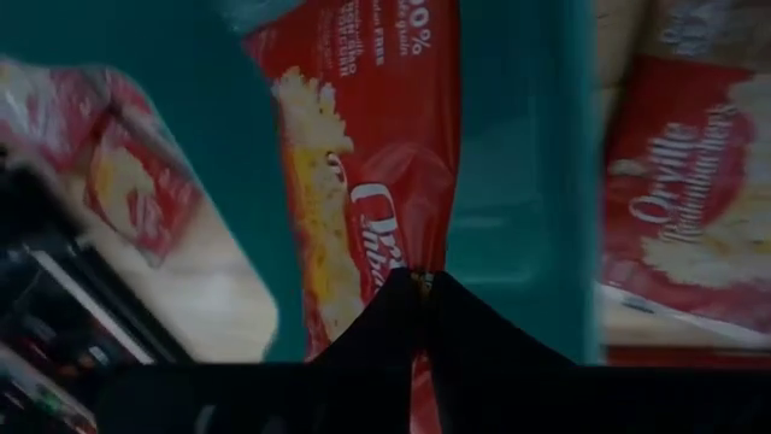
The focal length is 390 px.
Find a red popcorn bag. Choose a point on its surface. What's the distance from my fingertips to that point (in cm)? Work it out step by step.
Where the fingertips would meet: at (424, 288), depth ≈ 11.0 cm
Red popcorn bag: at (142, 193), depth ≈ 34.3 cm
Forward = object depth - fingertip depth = 34.3 - 11.0 = 23.3 cm
Right of the fingertips ≈ -22.8 cm
Down from the fingertips ≈ -4.3 cm
Distance = sqrt(forward^2 + right^2 + down^2) = sqrt(23.3^2 + (-22.8)^2 + (-4.3)^2) = 32.9 cm
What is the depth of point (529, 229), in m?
0.232
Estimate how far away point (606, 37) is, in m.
0.162
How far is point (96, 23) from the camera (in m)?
0.173
